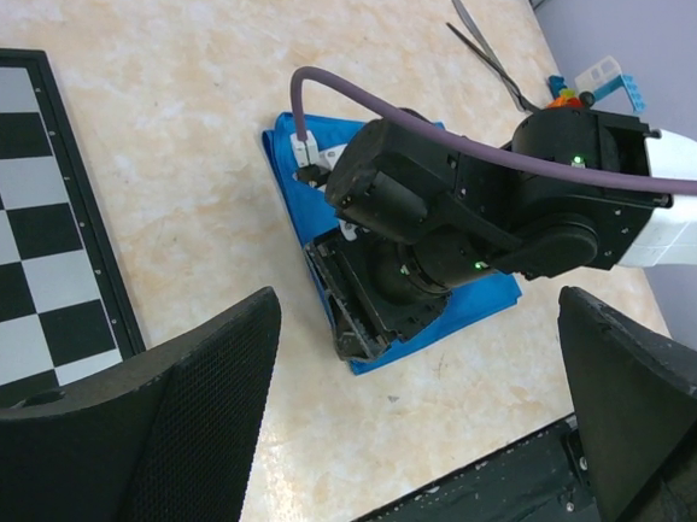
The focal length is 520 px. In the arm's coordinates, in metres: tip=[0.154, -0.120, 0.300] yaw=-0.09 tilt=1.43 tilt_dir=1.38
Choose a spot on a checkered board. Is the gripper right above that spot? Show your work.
Checkered board: at (18, 323)
Going straight down, the gripper lands at: (166, 435)
Gap right in the picture ≈ -0.102 m
Gap up in the picture ≈ 0.049 m
Picture right, in the arm's axes = (cos(yaw), sin(yaw)) = (cos(-0.09), sin(-0.09)) = (0.996, -0.090)
Picture up, in the arm's axes = (-sin(yaw), cos(yaw)) = (0.090, 0.996)
Move = gap right × picture right + gap up × picture up = -0.102 × (0.996, -0.090) + 0.049 × (0.090, 0.996) = (-0.097, 0.058) m
Goal = tip + move = (0.154, -0.120) + (-0.097, 0.058) = (0.057, -0.062) m
Length of the move = √((-0.097)² + 0.058²) = 0.113 m
Lined up (within 0.02 m)? 0.113 ≥ 0.02, so no
